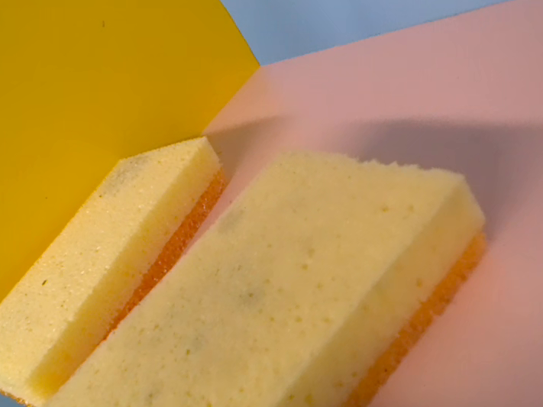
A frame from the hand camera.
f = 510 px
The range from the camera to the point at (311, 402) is 97 mm.
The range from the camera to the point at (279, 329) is 106 mm.
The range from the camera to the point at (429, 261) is 106 mm.
